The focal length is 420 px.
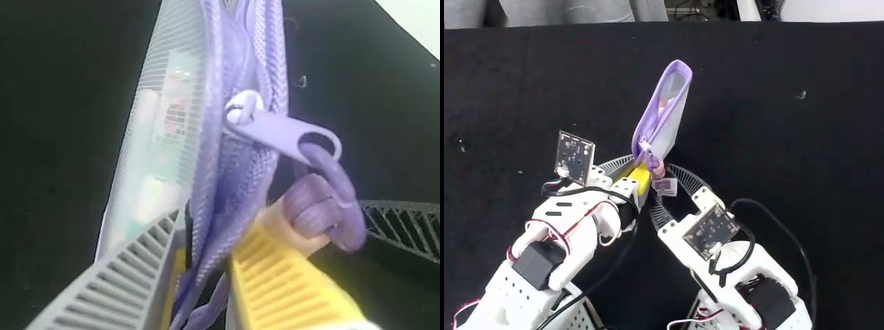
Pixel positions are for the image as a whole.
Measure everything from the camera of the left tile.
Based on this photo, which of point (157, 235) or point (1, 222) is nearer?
point (157, 235)

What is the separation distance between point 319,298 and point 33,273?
231mm

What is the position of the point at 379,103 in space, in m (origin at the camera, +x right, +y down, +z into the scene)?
(0.202, -0.078, 0.516)

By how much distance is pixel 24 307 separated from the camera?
258mm

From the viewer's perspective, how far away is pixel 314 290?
0.304ft

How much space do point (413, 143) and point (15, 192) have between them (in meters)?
0.414

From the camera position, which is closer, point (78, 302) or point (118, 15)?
point (78, 302)

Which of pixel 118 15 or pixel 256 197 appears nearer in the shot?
pixel 256 197

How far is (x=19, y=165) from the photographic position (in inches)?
12.51

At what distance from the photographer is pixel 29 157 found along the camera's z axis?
32.4 cm

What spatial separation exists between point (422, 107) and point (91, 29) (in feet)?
1.381

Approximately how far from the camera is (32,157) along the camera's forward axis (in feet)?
1.067

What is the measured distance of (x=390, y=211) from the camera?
5.10 inches

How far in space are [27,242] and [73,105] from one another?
13.4 cm

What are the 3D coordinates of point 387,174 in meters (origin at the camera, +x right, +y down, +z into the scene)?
(0.175, 0.010, 0.430)

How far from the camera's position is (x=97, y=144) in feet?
1.150

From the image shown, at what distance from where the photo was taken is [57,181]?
1.043ft
